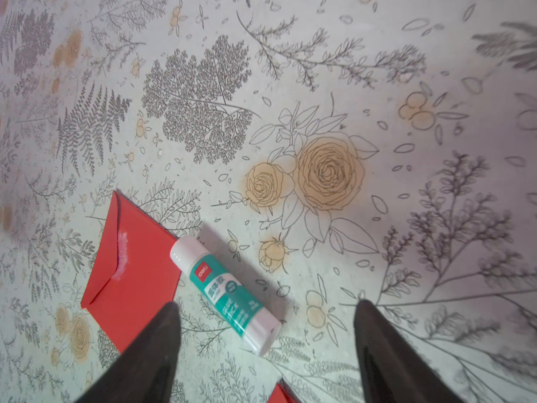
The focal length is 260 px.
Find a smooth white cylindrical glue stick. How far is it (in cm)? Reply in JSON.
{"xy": [248, 316], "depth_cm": 14.2}
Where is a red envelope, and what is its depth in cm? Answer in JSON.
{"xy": [135, 275], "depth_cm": 21.5}
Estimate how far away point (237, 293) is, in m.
0.150
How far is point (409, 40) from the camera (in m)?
0.128
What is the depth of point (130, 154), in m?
0.239
